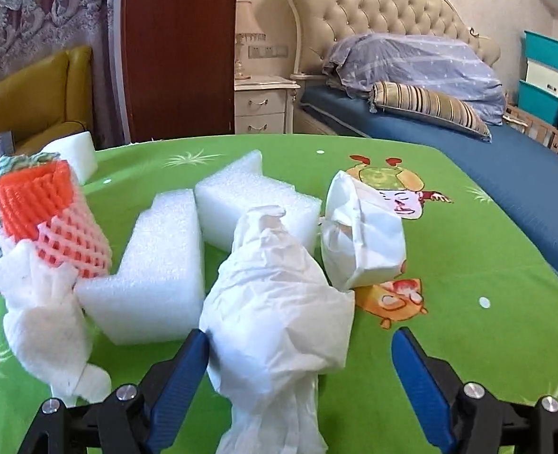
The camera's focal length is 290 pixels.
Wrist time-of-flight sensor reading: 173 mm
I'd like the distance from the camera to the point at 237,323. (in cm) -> 10.2
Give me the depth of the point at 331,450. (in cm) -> 10.3
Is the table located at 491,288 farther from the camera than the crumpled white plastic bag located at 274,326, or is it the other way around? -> table
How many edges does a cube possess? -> Twelve edges
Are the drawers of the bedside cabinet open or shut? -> The drawers of the bedside cabinet are shut.
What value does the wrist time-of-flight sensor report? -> 173 mm
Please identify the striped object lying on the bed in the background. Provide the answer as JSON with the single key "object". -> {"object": "pillow"}
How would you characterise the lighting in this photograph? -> Bright and fairly even
